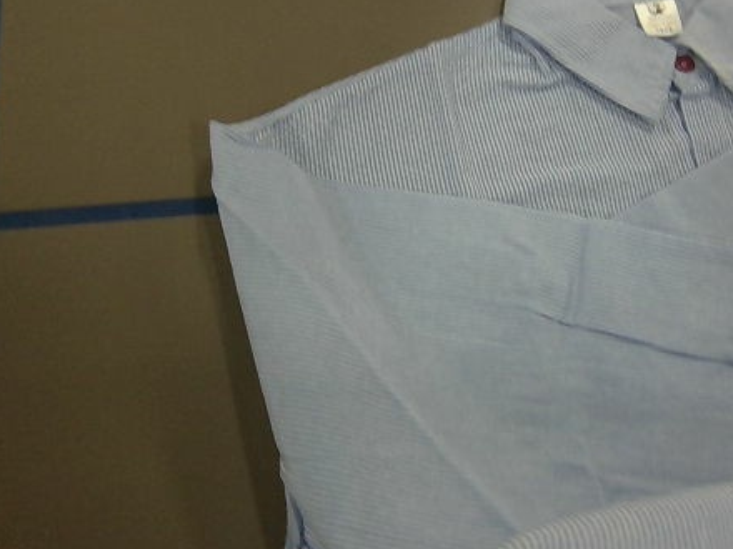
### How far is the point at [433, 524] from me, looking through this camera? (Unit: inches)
14.8in

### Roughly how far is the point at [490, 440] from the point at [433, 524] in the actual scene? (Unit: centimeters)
4.9cm

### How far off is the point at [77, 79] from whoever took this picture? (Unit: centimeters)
44.3cm

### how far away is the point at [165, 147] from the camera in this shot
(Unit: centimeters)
43.2cm

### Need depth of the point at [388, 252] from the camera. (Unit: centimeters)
40.7cm

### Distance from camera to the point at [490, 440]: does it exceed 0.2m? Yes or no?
yes

